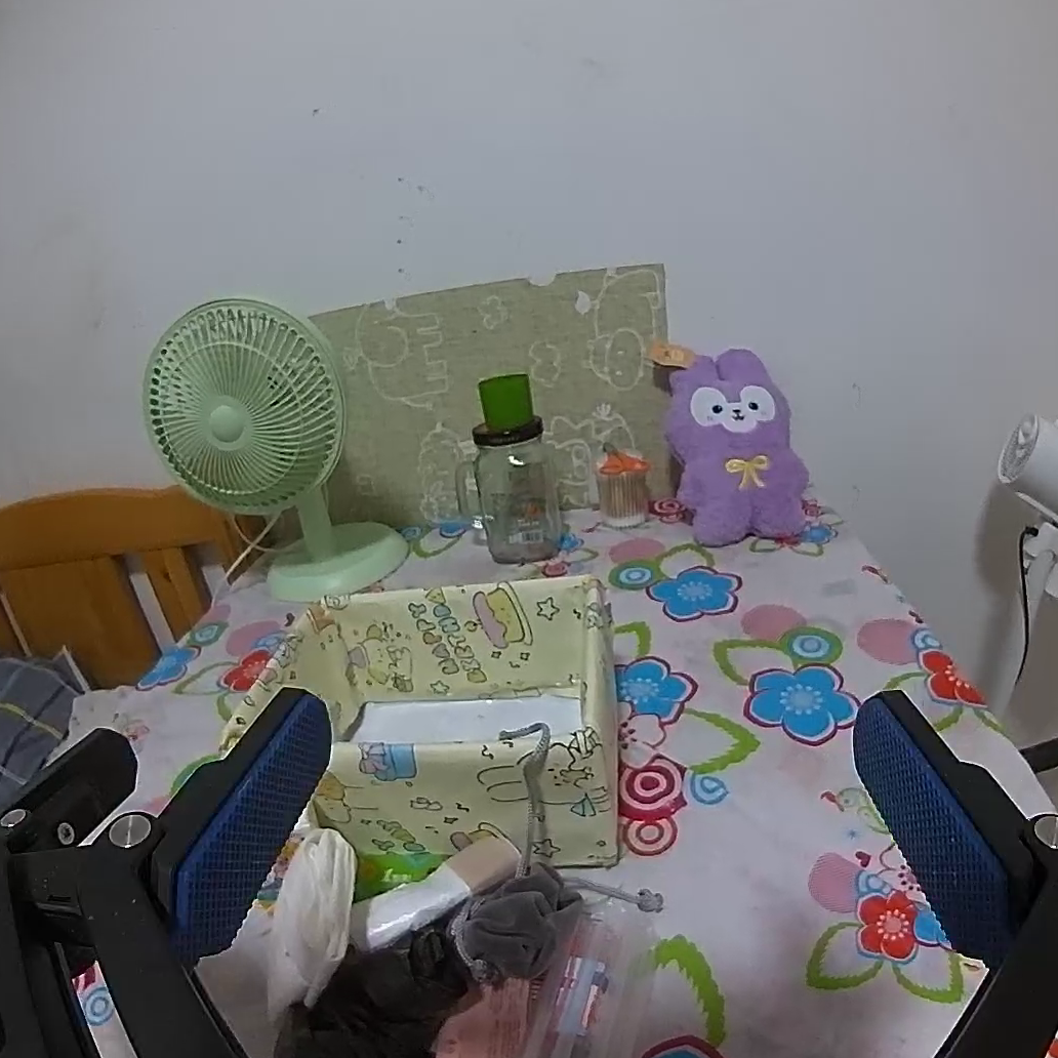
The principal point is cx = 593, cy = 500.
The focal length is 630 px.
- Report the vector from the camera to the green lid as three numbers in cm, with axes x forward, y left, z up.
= [60.2, 8.2, 11.3]
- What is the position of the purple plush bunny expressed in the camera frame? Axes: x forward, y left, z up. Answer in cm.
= [63.9, -14.3, 10.2]
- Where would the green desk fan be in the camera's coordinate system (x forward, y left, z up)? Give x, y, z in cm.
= [49.8, 30.9, 10.1]
